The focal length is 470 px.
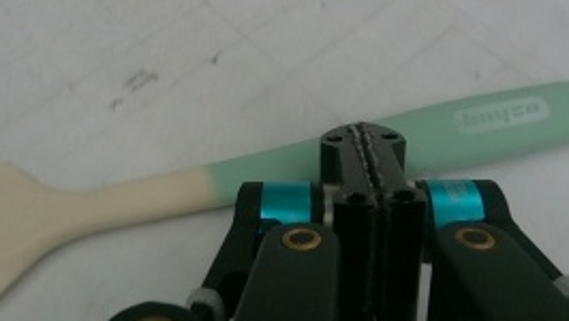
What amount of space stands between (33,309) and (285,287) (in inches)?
2.87

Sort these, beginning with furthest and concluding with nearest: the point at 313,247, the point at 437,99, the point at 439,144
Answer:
1. the point at 437,99
2. the point at 439,144
3. the point at 313,247

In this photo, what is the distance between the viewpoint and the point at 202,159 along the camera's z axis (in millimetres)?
118

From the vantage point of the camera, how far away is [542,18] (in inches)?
5.27

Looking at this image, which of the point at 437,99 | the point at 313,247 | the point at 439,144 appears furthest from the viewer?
the point at 437,99

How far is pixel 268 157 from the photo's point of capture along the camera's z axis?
102 millimetres

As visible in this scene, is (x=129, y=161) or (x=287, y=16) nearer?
(x=129, y=161)

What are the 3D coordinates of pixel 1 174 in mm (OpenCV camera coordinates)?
(-70, 3, 119)

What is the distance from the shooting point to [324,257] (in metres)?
0.061

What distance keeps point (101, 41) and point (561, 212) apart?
13.2cm

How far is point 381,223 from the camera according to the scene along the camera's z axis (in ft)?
0.234

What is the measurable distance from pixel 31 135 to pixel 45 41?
0.109ft

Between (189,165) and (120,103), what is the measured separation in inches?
1.11

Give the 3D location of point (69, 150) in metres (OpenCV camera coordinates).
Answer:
(-0.054, -0.003, 0.121)

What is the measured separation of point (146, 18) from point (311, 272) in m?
0.111

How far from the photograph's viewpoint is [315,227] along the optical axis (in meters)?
0.067

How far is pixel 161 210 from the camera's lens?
11.1cm

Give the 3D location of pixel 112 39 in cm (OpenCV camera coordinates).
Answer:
(-5.0, -3.6, 13.9)

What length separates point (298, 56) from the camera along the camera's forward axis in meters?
0.132

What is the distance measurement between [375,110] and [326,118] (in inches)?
0.52

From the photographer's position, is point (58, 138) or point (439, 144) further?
point (58, 138)

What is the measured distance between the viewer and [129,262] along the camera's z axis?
10.6 centimetres

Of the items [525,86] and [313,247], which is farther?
[525,86]
